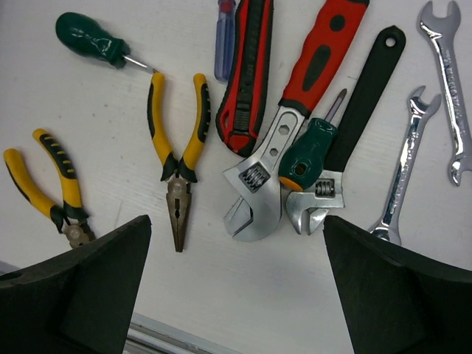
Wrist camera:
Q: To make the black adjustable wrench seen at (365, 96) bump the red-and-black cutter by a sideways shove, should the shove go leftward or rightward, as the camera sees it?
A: Leftward
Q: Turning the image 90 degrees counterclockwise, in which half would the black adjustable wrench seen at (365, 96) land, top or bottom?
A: Top
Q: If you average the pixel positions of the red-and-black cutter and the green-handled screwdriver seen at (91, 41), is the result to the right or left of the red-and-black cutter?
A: Left
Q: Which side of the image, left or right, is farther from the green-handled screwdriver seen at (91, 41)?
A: Right
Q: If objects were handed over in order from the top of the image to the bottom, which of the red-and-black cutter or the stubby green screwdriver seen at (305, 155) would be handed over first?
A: The red-and-black cutter
